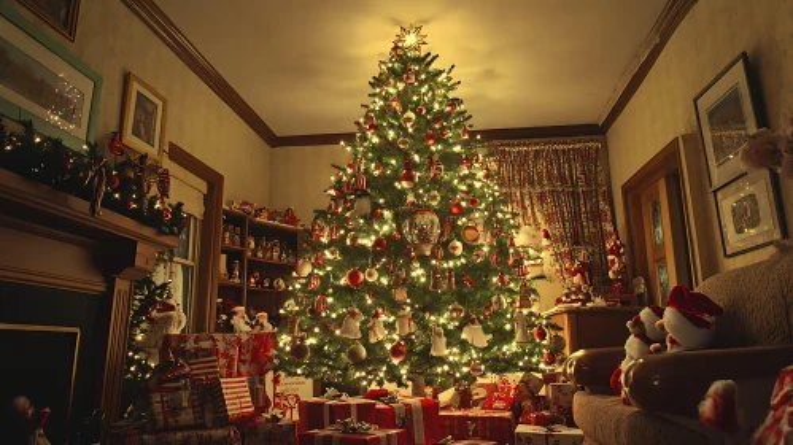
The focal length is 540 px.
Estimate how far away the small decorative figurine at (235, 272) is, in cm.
489.8
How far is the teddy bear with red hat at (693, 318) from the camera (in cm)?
191.9
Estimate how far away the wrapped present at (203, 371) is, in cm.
259.2
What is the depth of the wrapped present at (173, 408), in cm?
235.8
